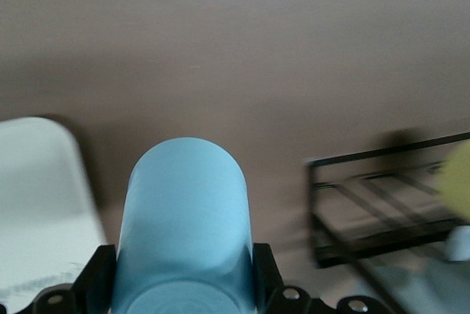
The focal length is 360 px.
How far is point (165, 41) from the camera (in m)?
0.32
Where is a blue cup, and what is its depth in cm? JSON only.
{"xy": [184, 265], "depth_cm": 12.9}
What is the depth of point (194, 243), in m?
0.14
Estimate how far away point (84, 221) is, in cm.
35.1
